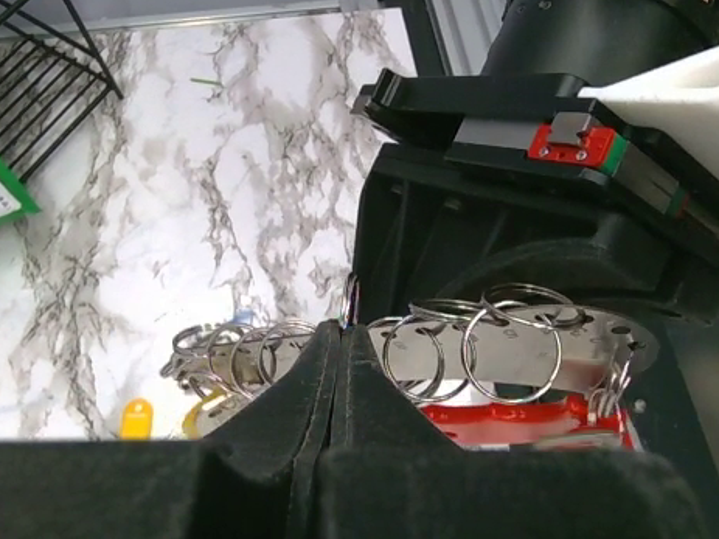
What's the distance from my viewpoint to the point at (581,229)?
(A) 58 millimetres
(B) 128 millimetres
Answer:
B
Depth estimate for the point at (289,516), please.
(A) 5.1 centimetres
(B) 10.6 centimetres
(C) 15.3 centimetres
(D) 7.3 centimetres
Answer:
A
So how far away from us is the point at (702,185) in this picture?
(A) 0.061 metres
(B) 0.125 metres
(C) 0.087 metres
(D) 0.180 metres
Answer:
B
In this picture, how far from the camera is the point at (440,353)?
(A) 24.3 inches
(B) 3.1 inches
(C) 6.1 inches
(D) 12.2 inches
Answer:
C
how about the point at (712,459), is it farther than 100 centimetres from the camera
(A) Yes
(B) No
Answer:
B
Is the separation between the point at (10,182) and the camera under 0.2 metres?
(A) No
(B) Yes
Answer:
A
